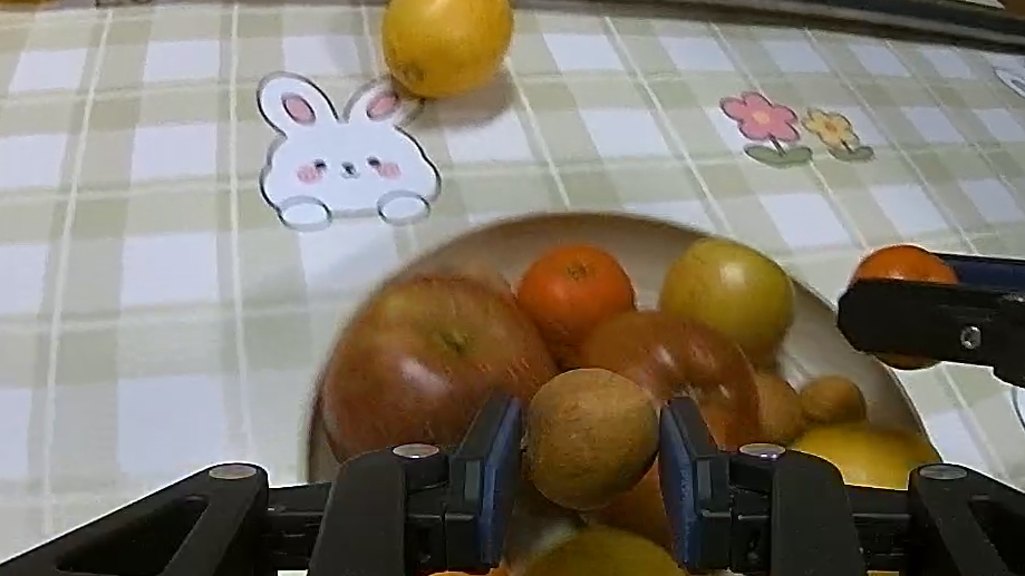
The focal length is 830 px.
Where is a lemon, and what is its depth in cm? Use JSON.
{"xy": [447, 25], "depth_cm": 33.5}
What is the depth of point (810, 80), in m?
0.455
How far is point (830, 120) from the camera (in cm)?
43.2
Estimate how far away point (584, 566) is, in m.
0.185
